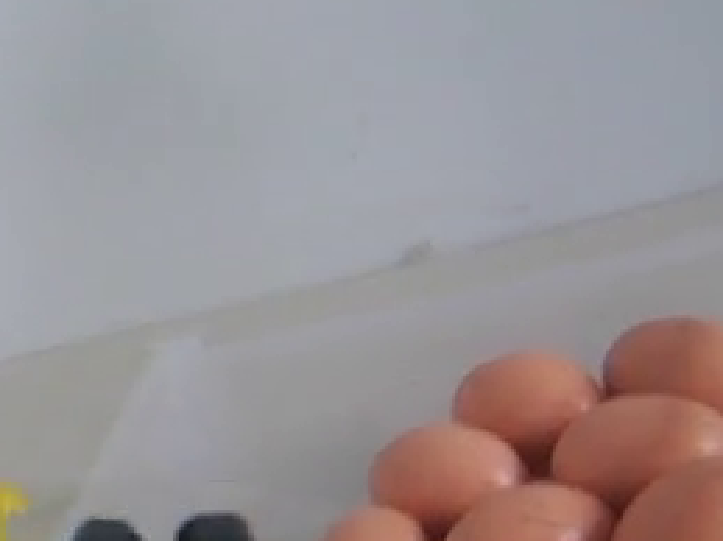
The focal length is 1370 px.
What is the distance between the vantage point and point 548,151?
68.6 centimetres

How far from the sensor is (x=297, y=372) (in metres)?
0.569

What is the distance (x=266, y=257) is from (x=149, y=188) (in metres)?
0.075

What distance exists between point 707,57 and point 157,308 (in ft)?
1.067

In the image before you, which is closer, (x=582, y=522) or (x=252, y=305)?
(x=582, y=522)

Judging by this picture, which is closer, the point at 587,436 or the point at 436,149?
the point at 587,436

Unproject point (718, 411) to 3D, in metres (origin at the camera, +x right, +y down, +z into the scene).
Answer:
(0.116, 0.046, 0.480)

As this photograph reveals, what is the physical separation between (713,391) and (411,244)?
10.59 inches

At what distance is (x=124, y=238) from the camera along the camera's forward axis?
76.6 centimetres

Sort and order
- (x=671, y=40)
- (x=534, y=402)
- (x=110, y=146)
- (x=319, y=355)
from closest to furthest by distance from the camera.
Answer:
(x=534, y=402) < (x=319, y=355) < (x=671, y=40) < (x=110, y=146)

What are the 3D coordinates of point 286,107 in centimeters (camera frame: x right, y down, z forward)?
(-3.8, -8.3, 70.2)

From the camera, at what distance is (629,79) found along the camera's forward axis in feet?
2.165

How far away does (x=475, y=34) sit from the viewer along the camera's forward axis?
66.3 cm

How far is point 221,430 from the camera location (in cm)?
59.0

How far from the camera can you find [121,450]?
52.4 cm

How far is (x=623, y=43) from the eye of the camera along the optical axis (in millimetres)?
651

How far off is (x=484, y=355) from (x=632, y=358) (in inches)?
2.96

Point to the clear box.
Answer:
(219, 402)
